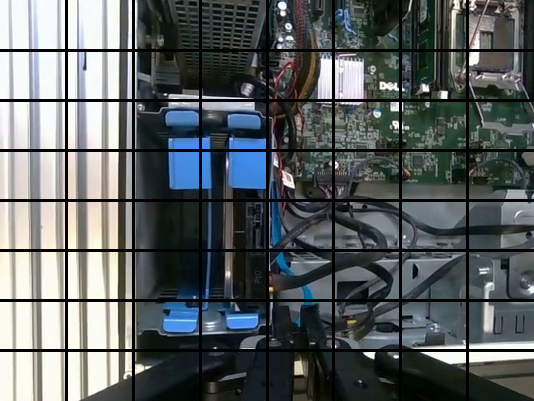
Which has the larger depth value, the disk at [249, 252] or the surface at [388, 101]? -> the surface at [388, 101]
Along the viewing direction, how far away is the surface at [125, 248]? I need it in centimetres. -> approximately 16.8cm
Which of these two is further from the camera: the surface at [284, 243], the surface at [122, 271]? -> the surface at [284, 243]
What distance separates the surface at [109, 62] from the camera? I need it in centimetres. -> approximately 32.6cm
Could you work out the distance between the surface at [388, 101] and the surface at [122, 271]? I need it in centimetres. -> approximately 28.7cm
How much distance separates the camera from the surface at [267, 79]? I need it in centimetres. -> approximately 32.0cm
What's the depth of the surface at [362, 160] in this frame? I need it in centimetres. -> approximately 34.2cm
